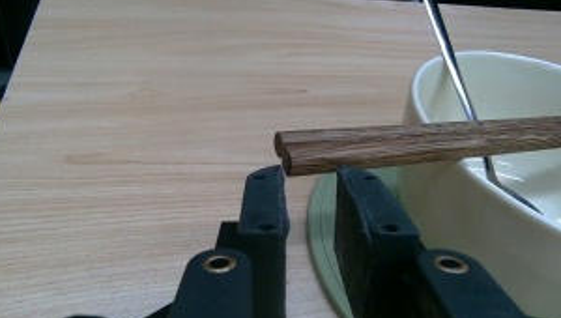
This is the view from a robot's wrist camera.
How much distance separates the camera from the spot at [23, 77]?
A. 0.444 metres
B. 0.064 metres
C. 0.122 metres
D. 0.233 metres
D

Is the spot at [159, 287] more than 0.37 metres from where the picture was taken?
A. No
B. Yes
A

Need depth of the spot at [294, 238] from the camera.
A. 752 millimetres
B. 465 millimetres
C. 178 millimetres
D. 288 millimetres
C

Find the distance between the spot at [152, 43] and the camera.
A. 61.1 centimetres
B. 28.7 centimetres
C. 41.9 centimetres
B

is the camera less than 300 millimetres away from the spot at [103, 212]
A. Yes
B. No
A

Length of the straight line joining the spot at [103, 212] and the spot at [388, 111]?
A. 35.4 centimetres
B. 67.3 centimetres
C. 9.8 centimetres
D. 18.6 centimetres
D

